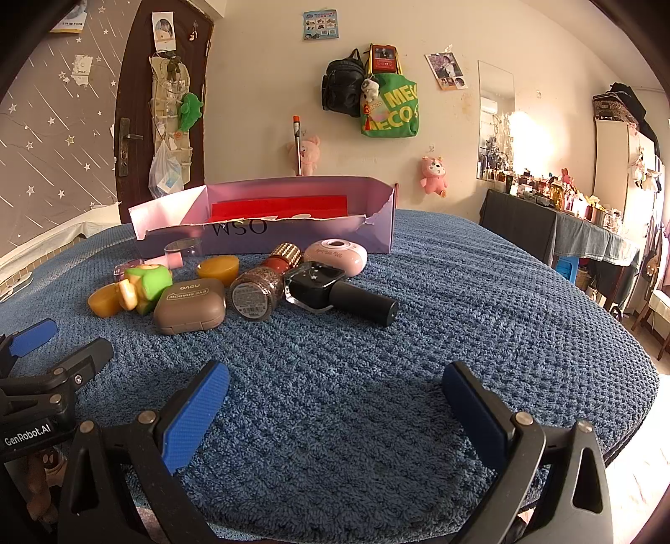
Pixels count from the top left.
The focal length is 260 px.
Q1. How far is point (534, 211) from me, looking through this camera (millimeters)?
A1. 935 millimeters

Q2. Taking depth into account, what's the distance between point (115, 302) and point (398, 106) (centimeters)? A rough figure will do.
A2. 142 centimeters

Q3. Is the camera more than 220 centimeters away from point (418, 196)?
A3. no

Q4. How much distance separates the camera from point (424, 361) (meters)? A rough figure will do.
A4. 0.12 meters

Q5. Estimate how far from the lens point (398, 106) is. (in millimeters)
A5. 1054 millimeters

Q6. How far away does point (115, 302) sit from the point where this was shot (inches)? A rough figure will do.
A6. 6 inches

